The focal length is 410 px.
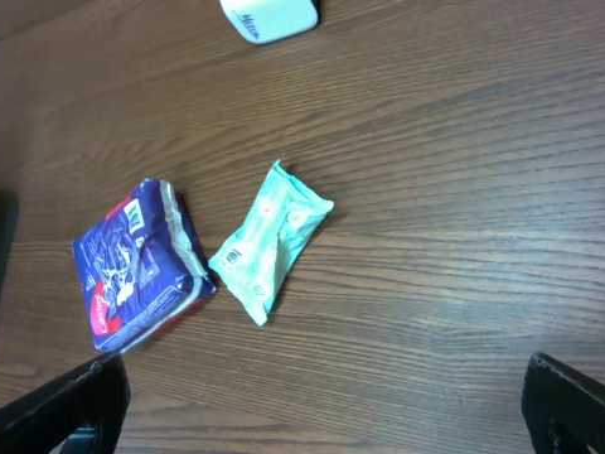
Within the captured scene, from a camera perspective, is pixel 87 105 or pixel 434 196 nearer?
pixel 434 196

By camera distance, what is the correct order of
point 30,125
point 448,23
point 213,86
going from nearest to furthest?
point 448,23 < point 213,86 < point 30,125

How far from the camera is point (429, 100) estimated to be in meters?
0.340

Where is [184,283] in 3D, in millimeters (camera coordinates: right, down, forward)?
(-105, 50, 371)

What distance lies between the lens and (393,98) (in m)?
0.358

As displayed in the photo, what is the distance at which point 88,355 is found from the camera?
1.595ft

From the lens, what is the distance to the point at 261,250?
363 mm

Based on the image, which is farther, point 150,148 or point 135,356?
point 150,148

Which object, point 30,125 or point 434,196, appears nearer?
point 434,196

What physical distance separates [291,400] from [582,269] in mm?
246

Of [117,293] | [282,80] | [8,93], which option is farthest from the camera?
[8,93]

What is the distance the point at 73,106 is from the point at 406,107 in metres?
0.501

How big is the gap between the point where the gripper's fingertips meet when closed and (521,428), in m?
0.242

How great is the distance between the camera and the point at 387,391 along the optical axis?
0.312 meters

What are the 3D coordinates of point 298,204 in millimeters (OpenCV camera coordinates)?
(-3, -18, 343)

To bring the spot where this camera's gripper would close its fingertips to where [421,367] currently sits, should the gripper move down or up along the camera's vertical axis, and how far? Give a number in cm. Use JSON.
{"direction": "down", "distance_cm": 7.1}

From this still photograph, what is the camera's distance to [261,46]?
1.470ft

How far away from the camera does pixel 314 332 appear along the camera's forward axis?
0.351 metres

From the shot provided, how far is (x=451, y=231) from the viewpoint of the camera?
1.020 ft

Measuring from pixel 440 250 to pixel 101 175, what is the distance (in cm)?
44.0

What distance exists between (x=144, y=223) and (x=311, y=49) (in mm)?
239

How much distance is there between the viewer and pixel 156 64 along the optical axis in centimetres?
53.2

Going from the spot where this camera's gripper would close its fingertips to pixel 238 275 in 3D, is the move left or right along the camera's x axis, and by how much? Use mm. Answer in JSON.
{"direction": "left", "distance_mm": 62}

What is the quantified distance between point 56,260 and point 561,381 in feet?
1.989

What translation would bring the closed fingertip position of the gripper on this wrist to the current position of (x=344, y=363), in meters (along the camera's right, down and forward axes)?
(0.030, 0.077, 0.238)

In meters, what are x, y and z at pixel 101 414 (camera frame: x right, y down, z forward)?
(-0.042, 0.039, 0.088)

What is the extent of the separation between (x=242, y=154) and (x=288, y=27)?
0.138 m
